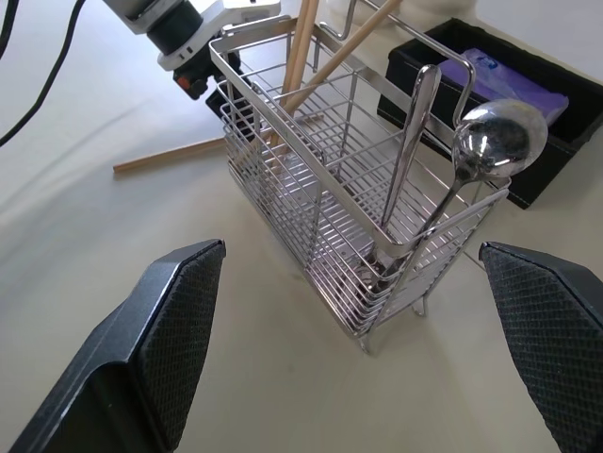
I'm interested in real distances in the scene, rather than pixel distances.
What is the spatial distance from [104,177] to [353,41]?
0.264 meters

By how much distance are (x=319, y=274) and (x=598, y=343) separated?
0.239 meters

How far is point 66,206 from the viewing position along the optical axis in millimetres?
338

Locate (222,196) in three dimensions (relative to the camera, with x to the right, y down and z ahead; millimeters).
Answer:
(-71, -28, 356)

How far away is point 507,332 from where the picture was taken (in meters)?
0.087

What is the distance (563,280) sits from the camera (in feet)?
0.229

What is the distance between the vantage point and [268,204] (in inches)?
12.62

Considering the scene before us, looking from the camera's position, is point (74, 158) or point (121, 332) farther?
point (74, 158)

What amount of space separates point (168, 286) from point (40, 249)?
308 mm

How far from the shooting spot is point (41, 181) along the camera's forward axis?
0.353 metres

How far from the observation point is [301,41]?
0.946 feet

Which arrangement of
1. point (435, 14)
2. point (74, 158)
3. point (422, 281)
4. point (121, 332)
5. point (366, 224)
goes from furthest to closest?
point (435, 14) > point (74, 158) > point (422, 281) > point (366, 224) > point (121, 332)

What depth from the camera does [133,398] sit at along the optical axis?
57 millimetres

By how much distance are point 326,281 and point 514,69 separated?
0.372 meters

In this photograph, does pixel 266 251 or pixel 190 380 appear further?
pixel 266 251

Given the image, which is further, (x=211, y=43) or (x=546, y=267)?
(x=211, y=43)

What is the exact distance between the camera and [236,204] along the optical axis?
35.2 cm

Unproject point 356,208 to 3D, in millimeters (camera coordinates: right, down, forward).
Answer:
(28, -8, 175)

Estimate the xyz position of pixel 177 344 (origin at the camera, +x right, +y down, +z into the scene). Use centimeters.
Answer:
(-2.2, 2.2, 6.8)

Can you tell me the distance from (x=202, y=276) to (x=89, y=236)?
0.287 m

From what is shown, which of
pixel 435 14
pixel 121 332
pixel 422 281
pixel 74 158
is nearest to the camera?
pixel 121 332

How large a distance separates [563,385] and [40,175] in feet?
1.390

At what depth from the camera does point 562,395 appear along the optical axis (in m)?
0.067
